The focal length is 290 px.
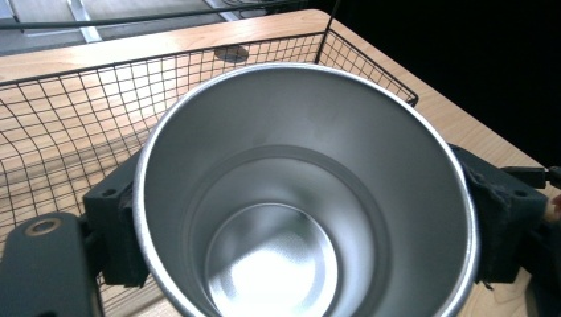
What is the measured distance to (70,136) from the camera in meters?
0.279

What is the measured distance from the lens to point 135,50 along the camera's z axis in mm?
380

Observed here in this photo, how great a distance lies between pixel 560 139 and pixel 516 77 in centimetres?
19.4

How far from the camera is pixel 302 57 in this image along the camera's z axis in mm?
439

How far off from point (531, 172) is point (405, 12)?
930mm

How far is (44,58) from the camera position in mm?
338

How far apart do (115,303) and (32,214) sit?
0.340 ft

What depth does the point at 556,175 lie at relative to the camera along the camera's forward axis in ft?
0.973

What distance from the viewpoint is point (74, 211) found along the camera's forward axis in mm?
231

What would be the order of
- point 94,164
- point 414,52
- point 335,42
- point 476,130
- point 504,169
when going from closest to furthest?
point 94,164, point 504,169, point 476,130, point 335,42, point 414,52

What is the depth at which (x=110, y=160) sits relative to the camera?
266 mm

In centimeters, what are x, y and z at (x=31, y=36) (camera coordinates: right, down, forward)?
(-114.6, -56.4, 131.1)

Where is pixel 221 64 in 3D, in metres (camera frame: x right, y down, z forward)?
(-0.082, -0.131, 0.397)

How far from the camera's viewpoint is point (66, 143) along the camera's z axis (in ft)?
0.897

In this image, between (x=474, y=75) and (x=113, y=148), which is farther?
(x=474, y=75)

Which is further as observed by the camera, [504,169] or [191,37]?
[191,37]

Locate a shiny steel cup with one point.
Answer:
(304, 198)

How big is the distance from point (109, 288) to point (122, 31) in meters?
1.620
